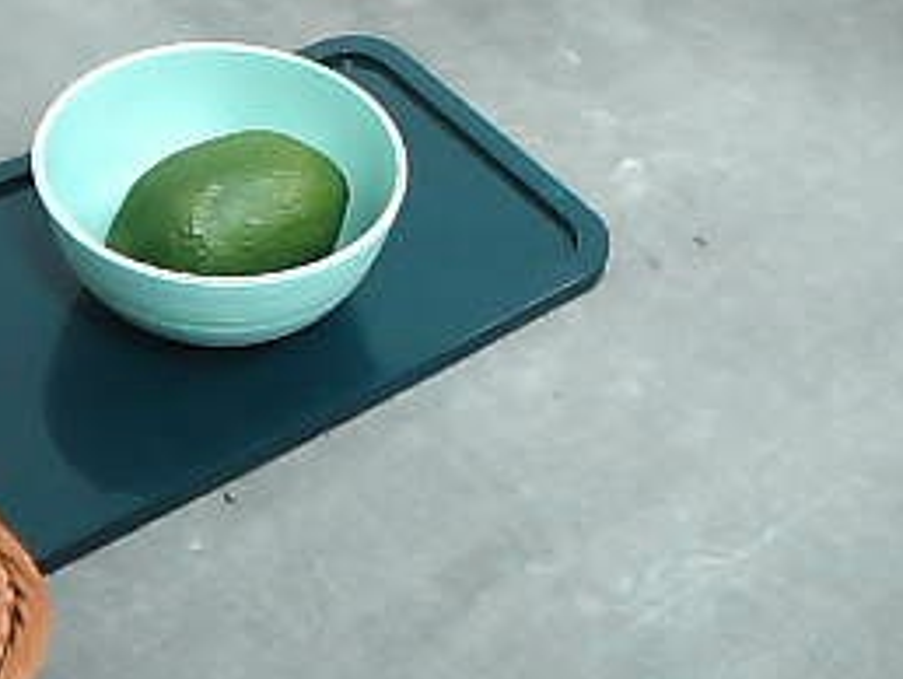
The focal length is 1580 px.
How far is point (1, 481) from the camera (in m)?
0.479
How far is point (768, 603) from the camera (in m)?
0.481
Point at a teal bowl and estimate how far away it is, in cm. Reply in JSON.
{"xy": [89, 141], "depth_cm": 52.9}
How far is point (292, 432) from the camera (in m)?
0.506
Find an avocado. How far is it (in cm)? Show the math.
Pixel: (232, 201)
Endpoints: (124, 203), (348, 203)
Span in the image = 348 − 124 = 224 px
Actual span ≈ 7.3 cm
Distance = focal length × actual span / span in the image = 1580 × 7.3 / 224 = 51.5 cm
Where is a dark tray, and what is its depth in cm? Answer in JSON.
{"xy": [446, 250], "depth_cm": 57.1}
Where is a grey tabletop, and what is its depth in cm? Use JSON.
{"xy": [740, 540], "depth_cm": 49.6}
